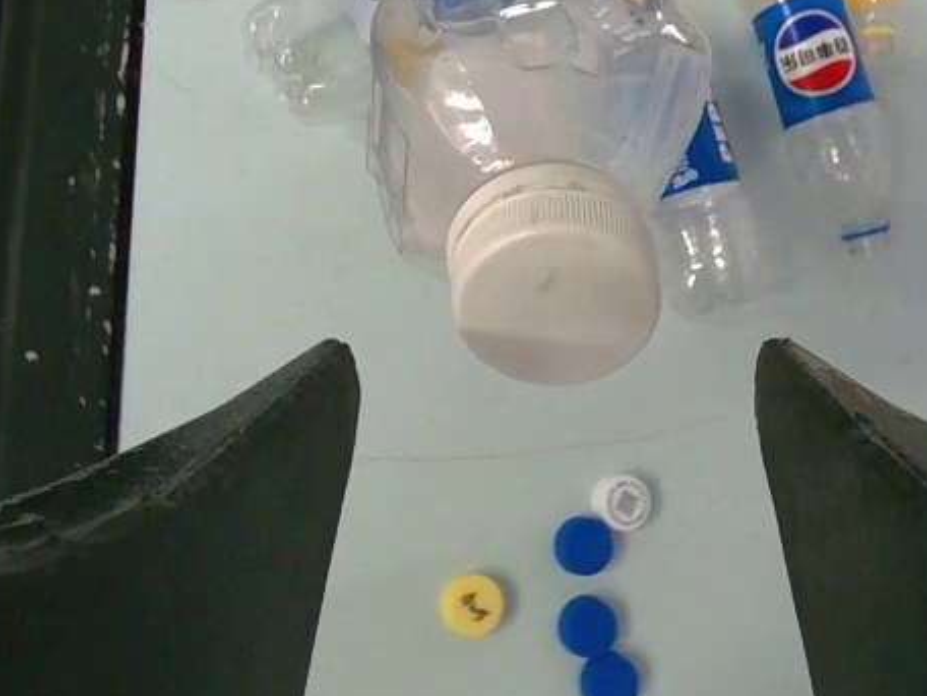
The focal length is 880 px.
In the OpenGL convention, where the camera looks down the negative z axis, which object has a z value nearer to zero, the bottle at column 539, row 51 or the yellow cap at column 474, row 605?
The bottle

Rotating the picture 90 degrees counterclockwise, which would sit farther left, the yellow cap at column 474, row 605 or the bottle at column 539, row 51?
The bottle

